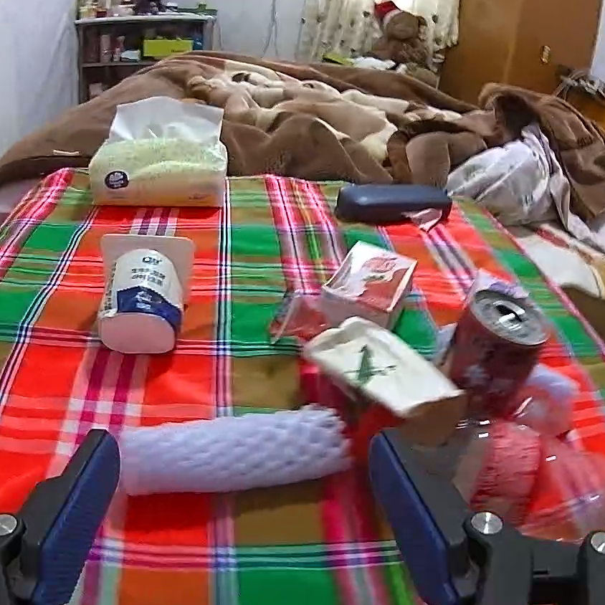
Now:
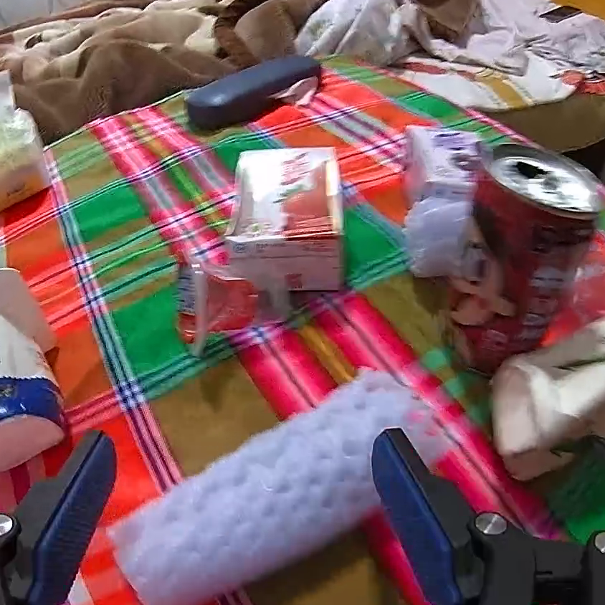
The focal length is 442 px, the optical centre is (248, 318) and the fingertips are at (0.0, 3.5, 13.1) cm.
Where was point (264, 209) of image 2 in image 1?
[353, 280]
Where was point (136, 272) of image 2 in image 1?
[257, 286]
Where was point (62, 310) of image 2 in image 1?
[201, 286]
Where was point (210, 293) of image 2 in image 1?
[298, 313]
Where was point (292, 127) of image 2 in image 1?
[406, 240]
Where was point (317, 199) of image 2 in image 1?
[389, 288]
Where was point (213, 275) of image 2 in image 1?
[305, 302]
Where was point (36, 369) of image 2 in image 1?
[178, 303]
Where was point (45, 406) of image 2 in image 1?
[174, 324]
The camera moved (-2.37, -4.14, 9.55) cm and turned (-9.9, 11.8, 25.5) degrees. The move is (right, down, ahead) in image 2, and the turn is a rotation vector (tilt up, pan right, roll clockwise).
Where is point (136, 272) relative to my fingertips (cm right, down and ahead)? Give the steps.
Match in image 1: (257, 286)
Lens distortion: small
Corrected for the turn = (257, 286) rotated by (9.9, -11.8, -25.5) degrees = (134, 228)
Parallax in y = 228 − 272 = -44 px
Pixels from centre = 228 − 318 = -90 px
Depth = (focal length × move down − pixels from centre × move ahead) ÷ parallax = (442 × (-4.14) − (-90) × 9.55) ÷ (-44) = (-1829.88 − (-859.5)) ÷ (-44) = -970.38 ÷ (-44) = 22.1 cm
Right of the camera ≈ -5.7 cm
Down from the camera ≈ -2.4 cm
From the fingertips = (right, down, depth) − fingertips = (-5.7, -2.4, 22.1) − (0.0, 3.5, 13.1) = (-5.7, -5.9, 9.0) cm
Would closing now pinch that exact spot? no
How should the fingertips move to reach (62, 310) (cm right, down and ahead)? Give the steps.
Match in image 1: (201, 286)
Lens distortion: small
Corrected for the turn = (201, 286) rotated by (9.9, -11.8, -25.5) degrees = (78, 253)
Parallax in y = 253 − 310 = -57 px
Pixels from centre = 253 − 318 = -65 px
Depth = (focal length × move down − pixels from centre × move ahead) ÷ parallax = (442 × (-4.14) − (-65) × 9.55) ÷ (-57) = (-1829.88 − (-620.75)) ÷ (-57) = -1209.13 ÷ (-57) = 21.2 cm
Right of the camera ≈ -9.5 cm
Down from the camera ≈ -0.5 cm
From the fingertips = (right, down, depth) − fingertips = (-9.5, -0.5, 21.2) − (0.0, 3.5, 13.1) = (-9.5, -4.0, 8.1) cm
Would closing now pinch that exact spot? no
